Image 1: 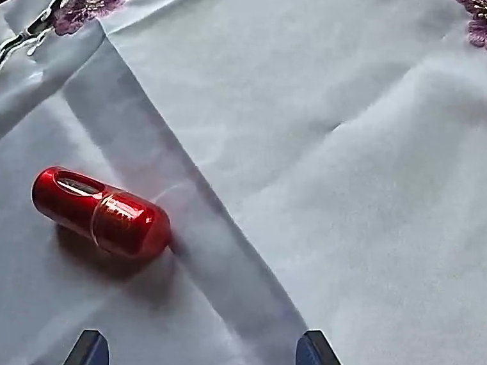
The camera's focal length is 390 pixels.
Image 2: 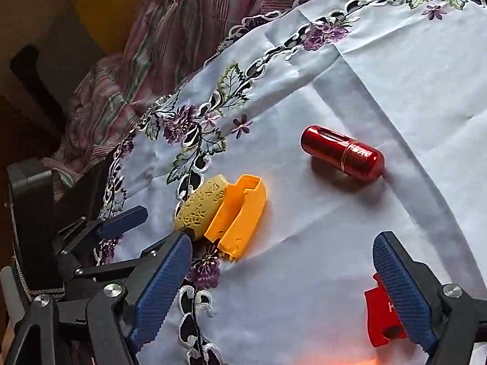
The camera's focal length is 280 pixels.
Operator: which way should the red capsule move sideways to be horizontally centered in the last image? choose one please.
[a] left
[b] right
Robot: a
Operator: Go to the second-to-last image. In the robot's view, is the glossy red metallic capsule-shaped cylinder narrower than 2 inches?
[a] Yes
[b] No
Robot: a
